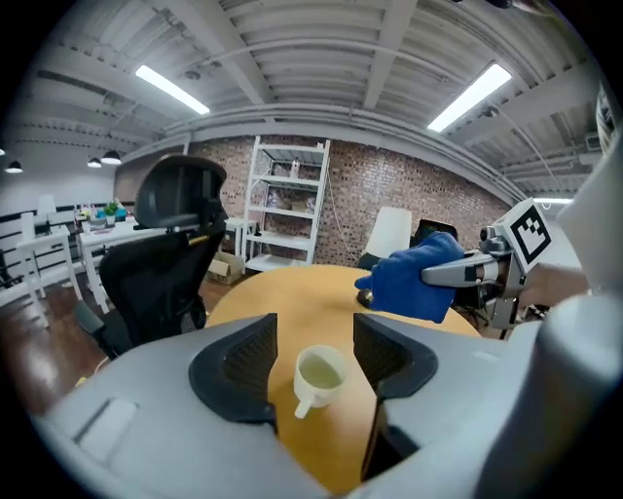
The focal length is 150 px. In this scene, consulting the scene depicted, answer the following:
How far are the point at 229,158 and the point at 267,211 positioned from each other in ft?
5.232

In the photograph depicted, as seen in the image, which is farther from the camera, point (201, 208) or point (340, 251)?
point (340, 251)

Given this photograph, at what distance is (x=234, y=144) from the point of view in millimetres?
2254

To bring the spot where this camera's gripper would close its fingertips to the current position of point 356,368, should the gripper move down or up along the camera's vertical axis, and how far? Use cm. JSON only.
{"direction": "down", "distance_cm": 23.0}

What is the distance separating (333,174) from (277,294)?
2.231 metres

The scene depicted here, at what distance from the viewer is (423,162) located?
2.035m

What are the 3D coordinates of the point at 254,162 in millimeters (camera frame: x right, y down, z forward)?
(-776, -1089, 1716)

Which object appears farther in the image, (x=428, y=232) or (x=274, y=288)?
(x=428, y=232)

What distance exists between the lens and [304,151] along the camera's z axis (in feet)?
5.538

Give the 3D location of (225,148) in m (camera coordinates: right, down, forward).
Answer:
(-1.689, -1.846, 2.277)

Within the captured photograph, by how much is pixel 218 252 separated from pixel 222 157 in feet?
6.170

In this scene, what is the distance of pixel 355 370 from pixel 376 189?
97.89 inches

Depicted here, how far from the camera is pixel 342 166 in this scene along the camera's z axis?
221.1cm

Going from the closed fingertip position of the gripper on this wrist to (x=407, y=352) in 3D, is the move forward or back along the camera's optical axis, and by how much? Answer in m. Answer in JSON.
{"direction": "back", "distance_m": 0.067}

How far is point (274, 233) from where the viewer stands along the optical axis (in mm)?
2367

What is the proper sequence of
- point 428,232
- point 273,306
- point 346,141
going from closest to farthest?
point 273,306 < point 428,232 < point 346,141

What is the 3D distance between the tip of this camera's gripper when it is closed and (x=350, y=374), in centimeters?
28.1

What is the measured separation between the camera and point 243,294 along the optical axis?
0.473 m

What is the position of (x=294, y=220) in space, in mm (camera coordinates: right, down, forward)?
(-320, -406, 2442)

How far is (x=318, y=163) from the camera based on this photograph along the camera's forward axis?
6.997 ft

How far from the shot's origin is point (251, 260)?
218.8 centimetres

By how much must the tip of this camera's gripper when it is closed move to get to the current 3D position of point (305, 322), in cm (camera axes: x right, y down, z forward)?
(-3.3, 17.5, 29.5)

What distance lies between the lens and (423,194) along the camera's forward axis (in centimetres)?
215.3

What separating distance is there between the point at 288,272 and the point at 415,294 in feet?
2.028

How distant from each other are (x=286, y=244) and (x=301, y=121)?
2.095 m

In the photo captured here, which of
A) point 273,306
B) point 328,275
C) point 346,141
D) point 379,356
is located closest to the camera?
point 379,356
